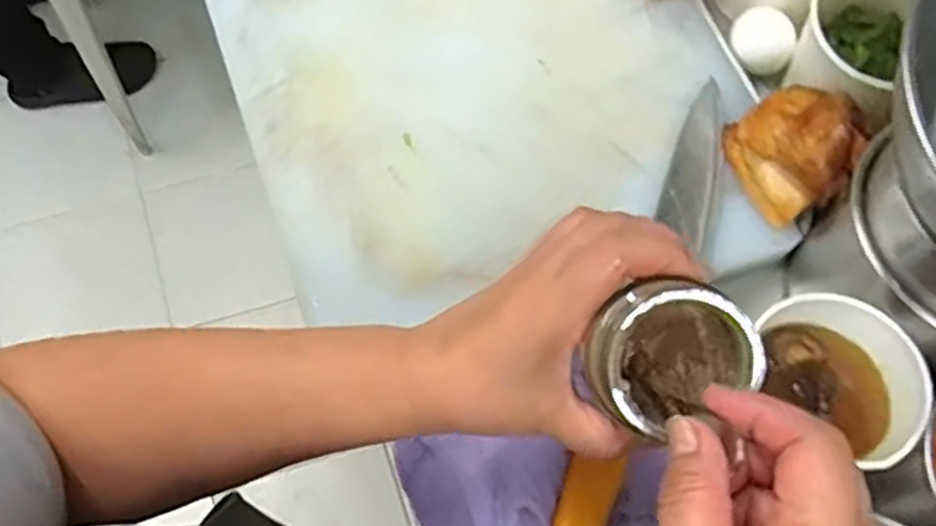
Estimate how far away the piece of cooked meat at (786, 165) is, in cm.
51.5
